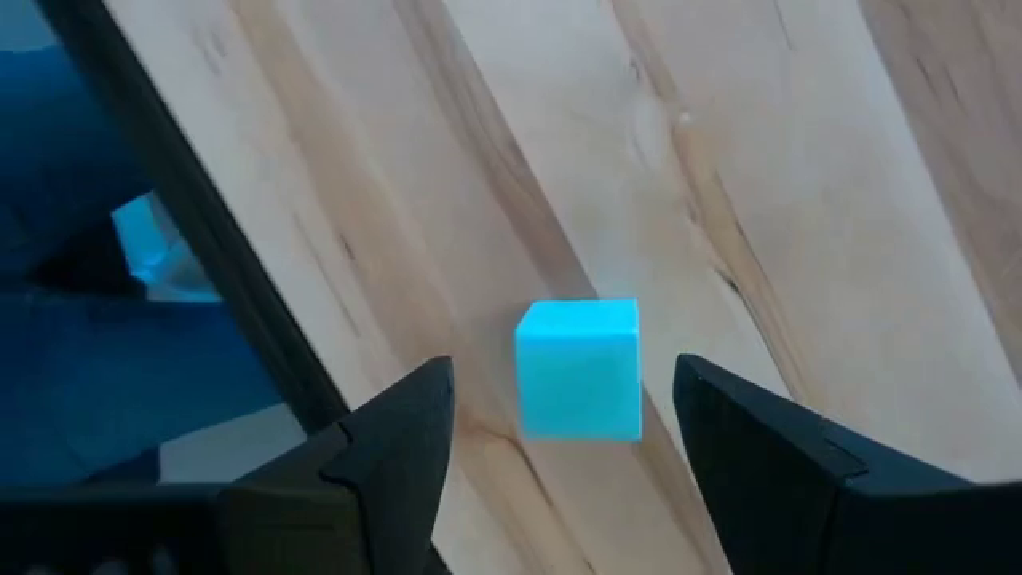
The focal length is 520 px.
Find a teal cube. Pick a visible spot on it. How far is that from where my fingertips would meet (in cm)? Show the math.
Where the fingertips would meet: at (571, 377), depth ≈ 10.9 cm
Teal cube: at (578, 368), depth ≈ 12.7 cm
Ahead = object depth - fingertip depth = 12.7 - 10.9 = 1.8 cm
Right of the fingertips ≈ 0.4 cm
Down from the fingertips ≈ 0.1 cm
Total distance = √(ahead² + right² + down²) = √(1.8² + 0.4² + 0.1²) = 1.8 cm
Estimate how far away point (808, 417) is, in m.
0.07
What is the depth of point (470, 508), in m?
0.18
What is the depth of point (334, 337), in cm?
17.5
